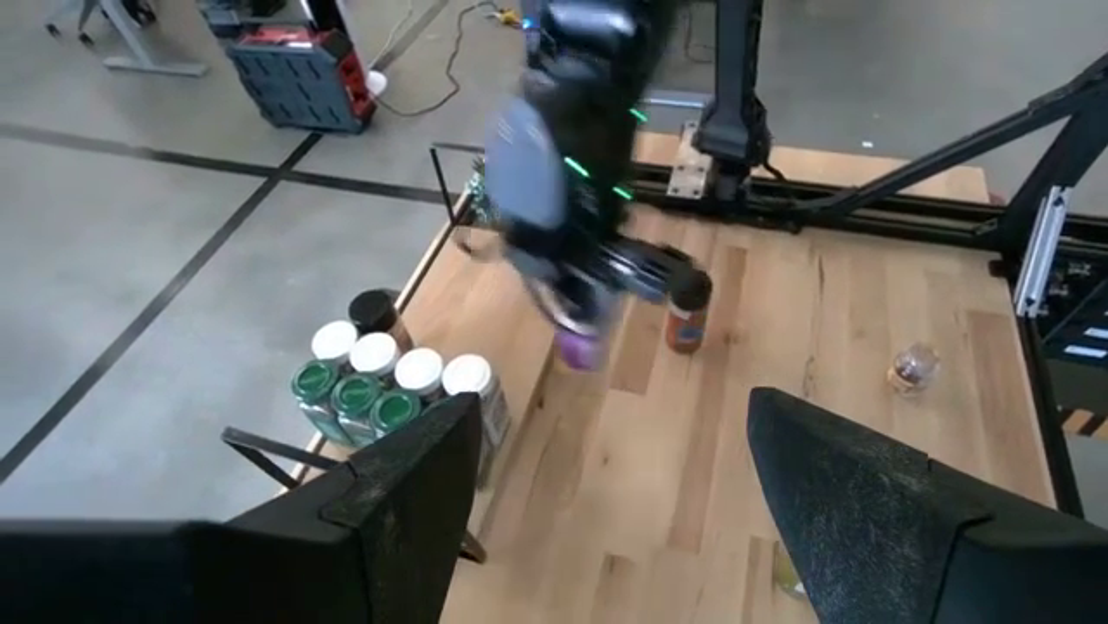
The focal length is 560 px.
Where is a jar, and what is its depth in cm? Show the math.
Position in the image: (374, 318)
Edges: (359, 334), (398, 315)
Size in pixels = √((398 − 359)² + (334 − 315)²) = 43 px
Actual size ≈ 4.2 cm
Distance = focal length × actual size / size in pixels = 560 × 4.2 / 43 = 54.7 cm
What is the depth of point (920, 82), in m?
2.354
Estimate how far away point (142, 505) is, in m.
1.471
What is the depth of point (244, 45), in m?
2.318
